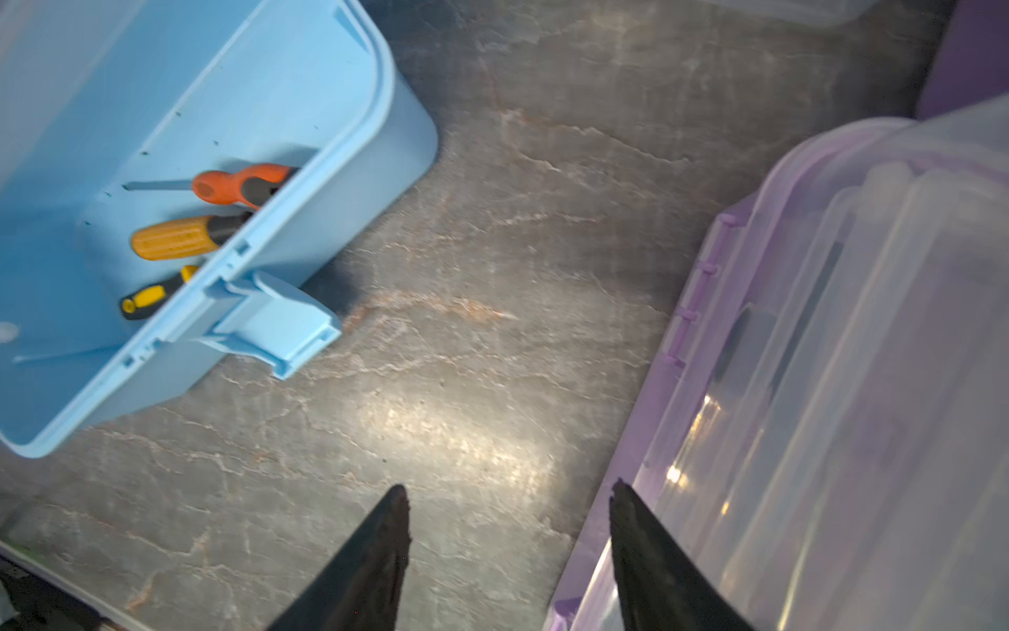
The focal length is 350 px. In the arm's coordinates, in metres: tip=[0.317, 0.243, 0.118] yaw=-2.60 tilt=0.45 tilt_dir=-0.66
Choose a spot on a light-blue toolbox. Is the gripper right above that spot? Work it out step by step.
Light-blue toolbox: pixel (164, 164)
Where the gripper would land: (540, 396)
Error right in the picture ≈ -0.248 m
Error up in the picture ≈ 0.131 m
Picture right, in the arm's axes = (cos(yaw), sin(yaw)) = (cos(-2.60), sin(-2.60)) = (-0.857, -0.516)
Picture up, in the arm's axes = (-sin(yaw), cos(yaw)) = (0.516, -0.857)
Move = error right × picture right + error up × picture up = -0.248 × (-0.857, -0.516) + 0.131 × (0.516, -0.857) = (0.280, 0.016) m
Goal = tip + move = (0.317, 0.243) + (0.280, 0.016) = (0.597, 0.259) m
Length of the move = √(0.280² + 0.016²) = 0.280 m
Lined up (within 0.02 m)? 0.280 ≥ 0.02, so no
